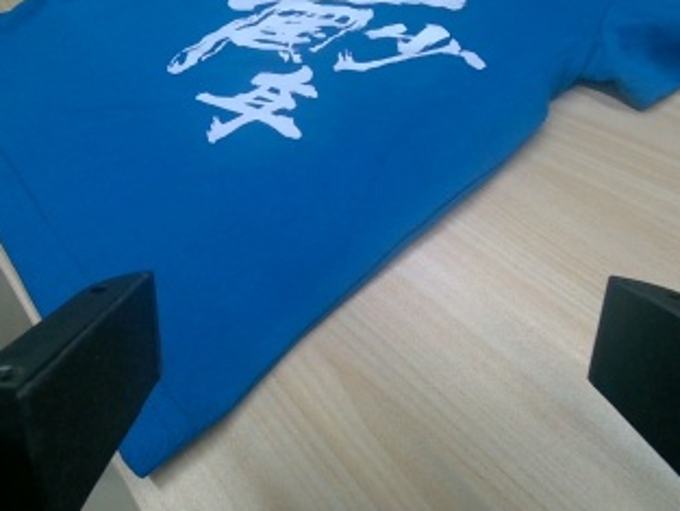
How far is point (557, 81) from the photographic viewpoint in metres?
0.218

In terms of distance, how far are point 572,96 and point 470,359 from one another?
144 mm

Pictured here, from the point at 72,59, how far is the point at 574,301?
0.279 metres

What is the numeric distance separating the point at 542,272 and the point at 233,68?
0.182 meters

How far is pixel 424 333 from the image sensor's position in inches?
5.89

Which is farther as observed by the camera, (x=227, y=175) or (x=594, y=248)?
(x=227, y=175)

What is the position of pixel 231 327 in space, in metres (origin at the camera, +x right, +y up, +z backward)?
(-0.035, -0.023, -0.152)

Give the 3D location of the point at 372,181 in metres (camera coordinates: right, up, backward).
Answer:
(0.013, 0.029, -0.188)

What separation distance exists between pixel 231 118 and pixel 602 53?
18.0cm

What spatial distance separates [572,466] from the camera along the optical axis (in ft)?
0.408

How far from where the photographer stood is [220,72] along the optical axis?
243 millimetres

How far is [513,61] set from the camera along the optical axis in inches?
9.12

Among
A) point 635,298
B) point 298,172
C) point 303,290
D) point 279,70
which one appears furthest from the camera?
point 279,70

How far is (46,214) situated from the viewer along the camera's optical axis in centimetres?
18.6

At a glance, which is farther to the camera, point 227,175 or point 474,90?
point 474,90

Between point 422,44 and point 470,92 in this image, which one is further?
point 422,44

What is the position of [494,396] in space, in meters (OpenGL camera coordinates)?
(0.044, -0.041, -0.137)

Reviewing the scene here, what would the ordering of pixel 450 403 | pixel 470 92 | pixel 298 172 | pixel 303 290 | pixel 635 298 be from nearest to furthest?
pixel 635 298 → pixel 450 403 → pixel 303 290 → pixel 298 172 → pixel 470 92

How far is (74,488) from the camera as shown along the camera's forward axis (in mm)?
62

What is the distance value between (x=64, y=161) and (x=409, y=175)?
0.151 metres

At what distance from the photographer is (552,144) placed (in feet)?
0.653

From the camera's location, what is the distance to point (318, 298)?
15.6 cm
